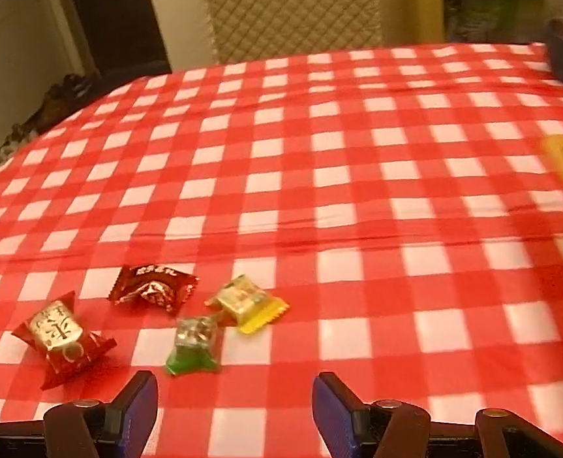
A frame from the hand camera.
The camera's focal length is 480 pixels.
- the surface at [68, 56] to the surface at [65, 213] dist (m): 2.979
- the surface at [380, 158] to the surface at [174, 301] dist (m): 0.208
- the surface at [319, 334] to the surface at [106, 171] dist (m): 0.293
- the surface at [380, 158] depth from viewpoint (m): 0.397
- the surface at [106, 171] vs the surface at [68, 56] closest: surface at [106, 171]
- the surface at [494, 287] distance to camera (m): 0.273
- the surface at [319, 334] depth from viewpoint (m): 0.266
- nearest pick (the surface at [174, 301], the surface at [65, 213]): surface at [174, 301]
